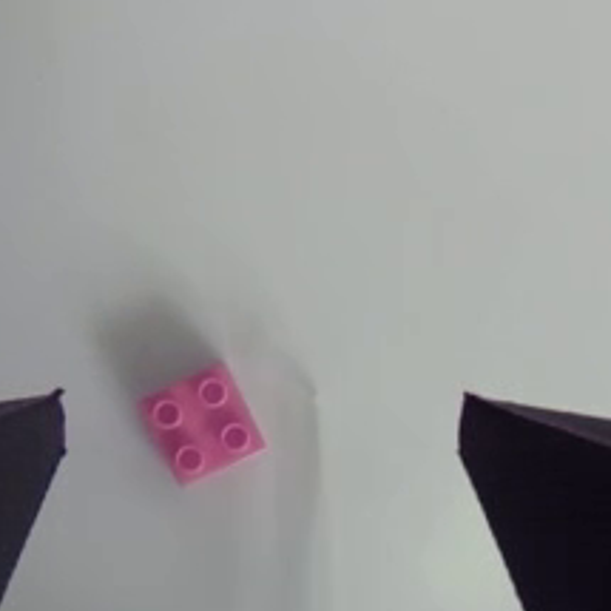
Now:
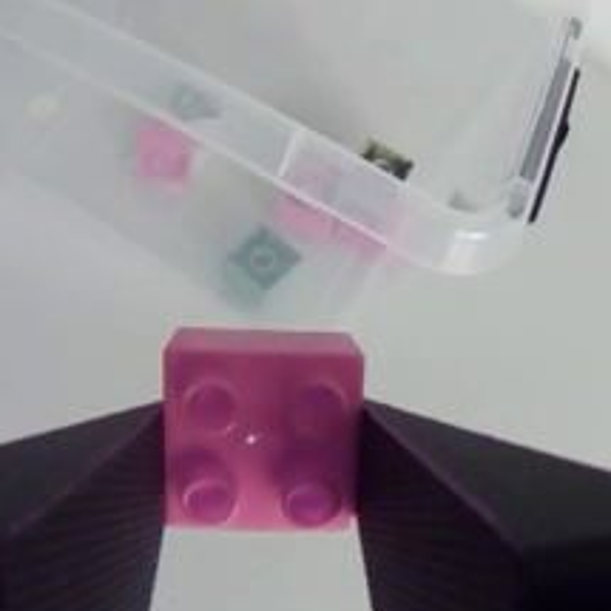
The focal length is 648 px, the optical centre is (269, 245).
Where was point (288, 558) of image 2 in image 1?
[164, 17]
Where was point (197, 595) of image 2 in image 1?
[62, 66]
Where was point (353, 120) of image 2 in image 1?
out of view
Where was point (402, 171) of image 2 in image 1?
out of view
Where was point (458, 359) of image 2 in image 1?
out of view
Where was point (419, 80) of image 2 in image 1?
out of view
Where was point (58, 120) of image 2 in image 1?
out of view
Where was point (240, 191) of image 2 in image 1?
out of view
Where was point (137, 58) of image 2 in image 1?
out of view
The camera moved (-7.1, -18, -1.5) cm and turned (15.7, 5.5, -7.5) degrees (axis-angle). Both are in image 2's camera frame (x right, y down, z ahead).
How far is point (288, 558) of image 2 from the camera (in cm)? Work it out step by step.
Match in image 1: (164, 17)
Lens distortion: too large to triangulate
Estimated depth ≈ 28.5 cm
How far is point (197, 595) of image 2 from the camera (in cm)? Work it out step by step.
Match in image 1: (62, 66)
Lens distortion: too large to triangulate
Estimated depth ≈ 26.9 cm
